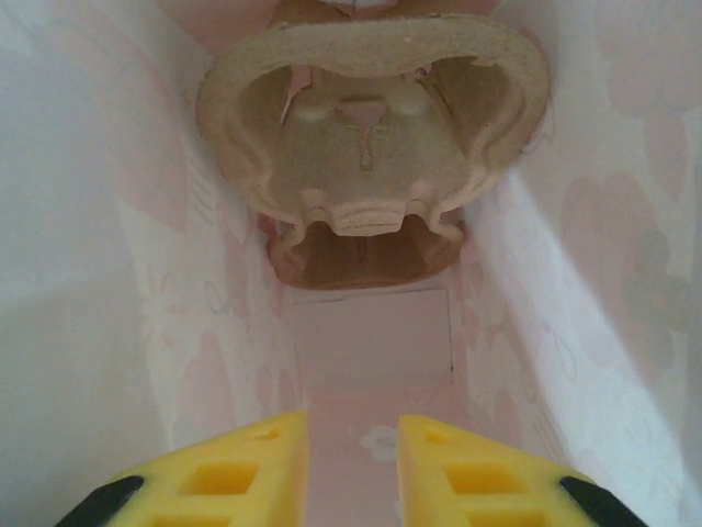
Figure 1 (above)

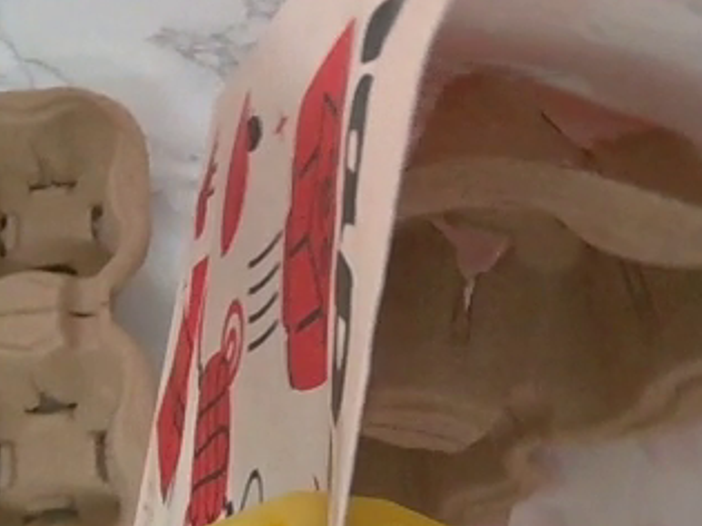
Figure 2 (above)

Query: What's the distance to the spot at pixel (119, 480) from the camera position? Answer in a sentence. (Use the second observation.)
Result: The photo places the spot at pixel (119, 480) at a depth of 14.1 inches.
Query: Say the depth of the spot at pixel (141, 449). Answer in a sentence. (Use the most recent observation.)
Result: The z-distance from the camera to the spot at pixel (141, 449) is 13.4 inches.
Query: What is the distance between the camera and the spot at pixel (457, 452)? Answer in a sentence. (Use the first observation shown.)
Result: From the lens, the spot at pixel (457, 452) is about 2.8 inches away.
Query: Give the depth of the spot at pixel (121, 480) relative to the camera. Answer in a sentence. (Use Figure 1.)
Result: The distance from the camera to the spot at pixel (121, 480) is 2.5 inches.
